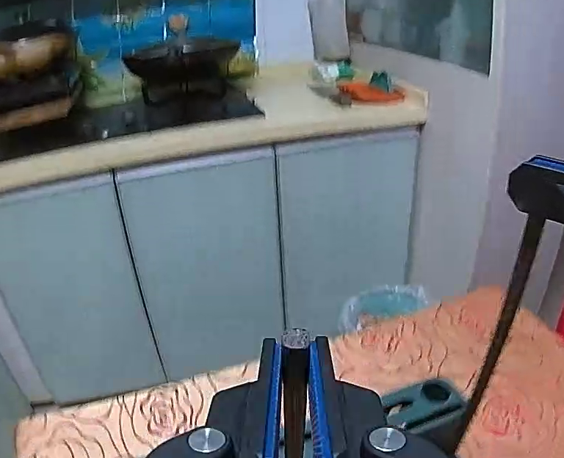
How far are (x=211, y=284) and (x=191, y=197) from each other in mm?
247

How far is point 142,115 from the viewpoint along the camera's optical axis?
1.102 metres

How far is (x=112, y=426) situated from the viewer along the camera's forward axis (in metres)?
0.424

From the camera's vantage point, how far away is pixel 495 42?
765 millimetres

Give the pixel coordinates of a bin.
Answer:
(382, 307)

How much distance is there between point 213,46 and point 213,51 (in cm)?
1.3

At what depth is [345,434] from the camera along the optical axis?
81 millimetres

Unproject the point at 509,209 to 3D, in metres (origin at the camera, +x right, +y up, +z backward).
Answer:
(0.512, 0.047, -0.931)

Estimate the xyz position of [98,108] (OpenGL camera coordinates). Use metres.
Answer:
(-0.526, 0.349, -1.195)

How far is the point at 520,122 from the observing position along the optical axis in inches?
32.74

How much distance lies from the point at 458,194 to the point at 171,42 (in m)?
0.774

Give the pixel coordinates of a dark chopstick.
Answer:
(294, 453)

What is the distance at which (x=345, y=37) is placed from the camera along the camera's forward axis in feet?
4.523

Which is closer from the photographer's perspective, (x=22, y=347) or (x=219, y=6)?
(x=22, y=347)

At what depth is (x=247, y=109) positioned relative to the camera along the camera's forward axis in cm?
109.7

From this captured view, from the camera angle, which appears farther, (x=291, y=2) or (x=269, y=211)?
(x=291, y=2)

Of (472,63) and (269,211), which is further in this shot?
(269,211)

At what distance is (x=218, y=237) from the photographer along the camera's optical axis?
42.34 inches

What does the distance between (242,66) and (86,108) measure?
0.530 metres
